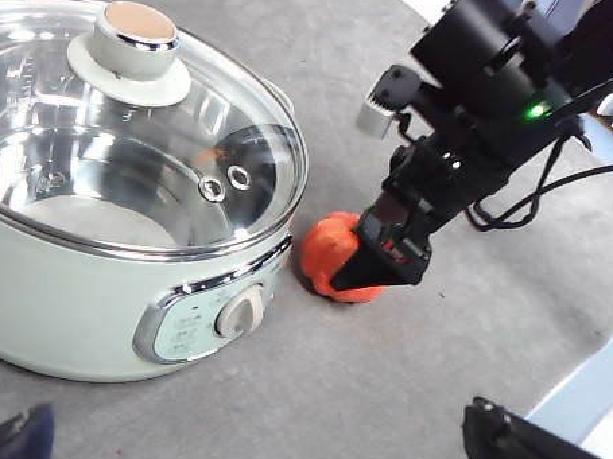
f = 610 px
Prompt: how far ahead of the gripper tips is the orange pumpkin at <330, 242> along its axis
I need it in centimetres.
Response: Roughly 37.1cm.

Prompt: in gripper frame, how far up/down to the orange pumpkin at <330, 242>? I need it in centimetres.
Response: The gripper should go 6.2cm down.

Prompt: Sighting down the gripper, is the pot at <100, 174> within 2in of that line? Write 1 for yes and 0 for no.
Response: 0

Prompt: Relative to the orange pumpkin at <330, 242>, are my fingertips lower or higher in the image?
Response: In the image, the fingertips appear lower than the orange pumpkin at <330, 242>.

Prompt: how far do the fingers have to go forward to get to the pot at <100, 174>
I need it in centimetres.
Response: 38.0cm more.

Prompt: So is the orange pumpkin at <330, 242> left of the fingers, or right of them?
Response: Going by the photo, right.

